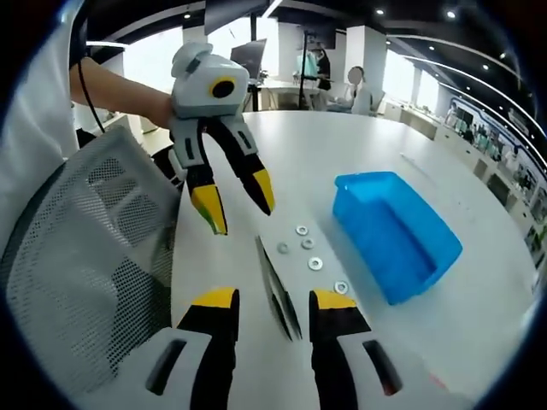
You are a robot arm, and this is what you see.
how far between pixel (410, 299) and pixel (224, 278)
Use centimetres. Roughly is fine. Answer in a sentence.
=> Measured point to point, pixel (410, 299) and pixel (224, 278) are 21 centimetres apart.
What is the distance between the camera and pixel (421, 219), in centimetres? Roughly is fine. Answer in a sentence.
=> From the viewpoint of this photo, pixel (421, 219) is 19 centimetres away.
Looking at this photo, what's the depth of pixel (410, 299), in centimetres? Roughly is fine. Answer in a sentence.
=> Along the camera's viewing axis, pixel (410, 299) is 14 centimetres out.
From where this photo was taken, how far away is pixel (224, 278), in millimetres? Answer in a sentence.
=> In this image, the depth of pixel (224, 278) is roughly 169 millimetres.
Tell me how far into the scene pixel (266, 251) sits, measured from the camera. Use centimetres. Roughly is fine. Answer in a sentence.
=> From the lens, pixel (266, 251) is about 20 centimetres away.
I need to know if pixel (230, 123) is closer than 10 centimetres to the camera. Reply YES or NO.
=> NO
